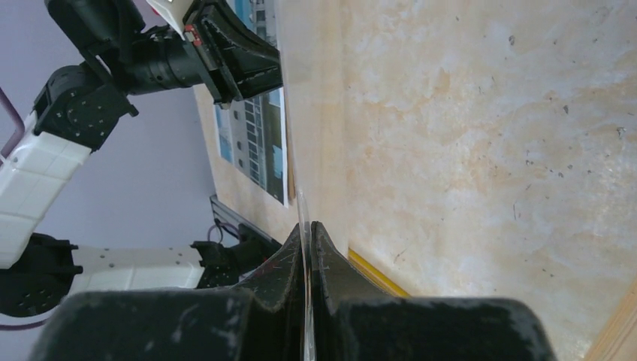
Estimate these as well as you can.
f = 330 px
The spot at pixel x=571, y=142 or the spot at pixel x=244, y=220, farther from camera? Looks like the spot at pixel x=244, y=220.
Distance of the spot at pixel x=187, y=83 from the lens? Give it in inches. I'd estimate 13.9 in.
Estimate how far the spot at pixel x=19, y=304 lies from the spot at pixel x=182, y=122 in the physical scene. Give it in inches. About 21.0 in.
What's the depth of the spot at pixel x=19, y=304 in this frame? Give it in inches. 15.4 in from the camera.
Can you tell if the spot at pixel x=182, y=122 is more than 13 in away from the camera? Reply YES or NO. YES
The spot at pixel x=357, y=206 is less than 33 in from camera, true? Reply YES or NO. YES
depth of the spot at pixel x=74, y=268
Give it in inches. About 17.0 in.
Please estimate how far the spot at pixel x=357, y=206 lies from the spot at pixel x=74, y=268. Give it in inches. They're about 15.2 in apart.
